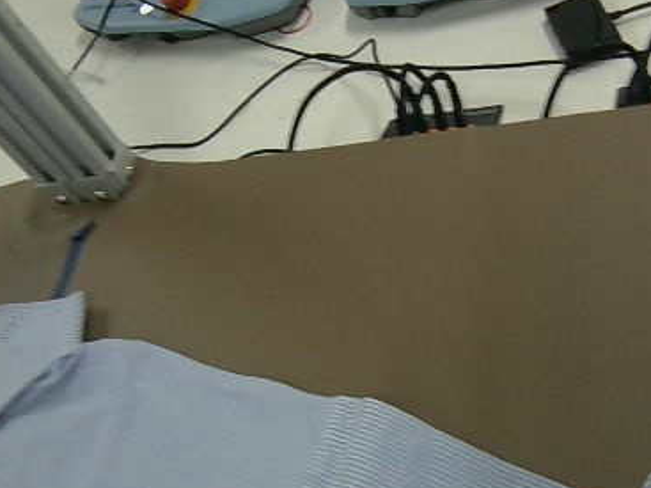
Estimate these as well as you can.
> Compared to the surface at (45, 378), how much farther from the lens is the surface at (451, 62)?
Depth difference is 202 millimeters.
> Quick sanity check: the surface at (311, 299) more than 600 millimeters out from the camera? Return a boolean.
False
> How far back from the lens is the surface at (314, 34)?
I'd say 795 millimeters.
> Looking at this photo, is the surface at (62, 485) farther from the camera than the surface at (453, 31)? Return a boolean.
False
